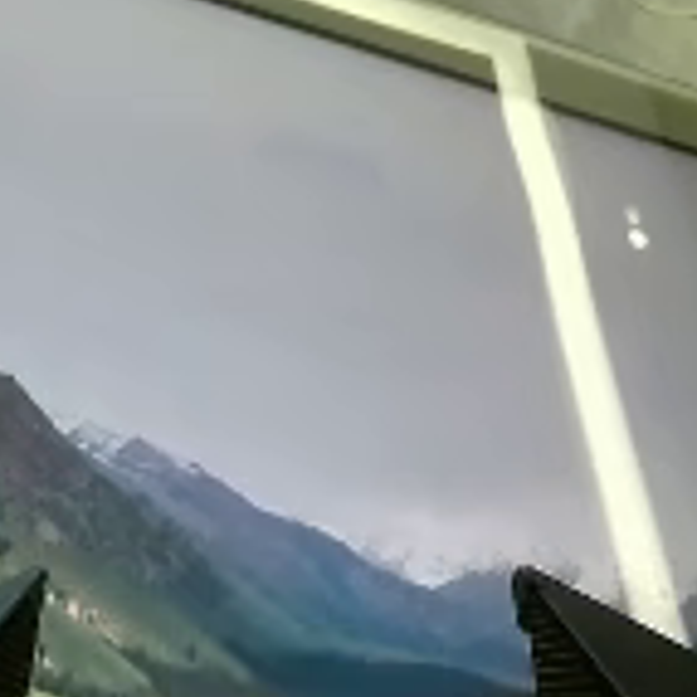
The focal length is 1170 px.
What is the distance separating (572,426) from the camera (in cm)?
67.0

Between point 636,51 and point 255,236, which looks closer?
point 255,236

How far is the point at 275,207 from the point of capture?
680 mm

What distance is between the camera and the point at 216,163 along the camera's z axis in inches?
26.85

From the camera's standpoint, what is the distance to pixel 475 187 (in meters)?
0.765

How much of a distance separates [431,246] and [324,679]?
296 mm

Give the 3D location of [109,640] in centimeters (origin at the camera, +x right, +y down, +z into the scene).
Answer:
(-10.0, 12.3, 48.1)

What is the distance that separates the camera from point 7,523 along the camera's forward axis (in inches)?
19.44

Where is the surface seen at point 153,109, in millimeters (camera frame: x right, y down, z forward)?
(-114, -140, 688)

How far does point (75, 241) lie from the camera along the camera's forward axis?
1.980ft

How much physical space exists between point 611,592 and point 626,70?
46.9 centimetres

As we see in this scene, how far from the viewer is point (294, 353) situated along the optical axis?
61.9 centimetres

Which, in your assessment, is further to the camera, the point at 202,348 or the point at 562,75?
the point at 562,75

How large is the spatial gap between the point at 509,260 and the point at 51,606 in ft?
1.232

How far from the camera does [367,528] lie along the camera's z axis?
57.1 centimetres

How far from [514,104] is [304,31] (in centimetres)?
15.7

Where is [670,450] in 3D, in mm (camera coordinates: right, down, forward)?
(185, 59, 690)

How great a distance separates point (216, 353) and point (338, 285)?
9.7 cm

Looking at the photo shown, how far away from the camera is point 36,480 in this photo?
51.2 centimetres

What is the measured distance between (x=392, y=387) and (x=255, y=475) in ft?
0.346

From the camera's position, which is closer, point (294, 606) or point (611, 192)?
point (294, 606)
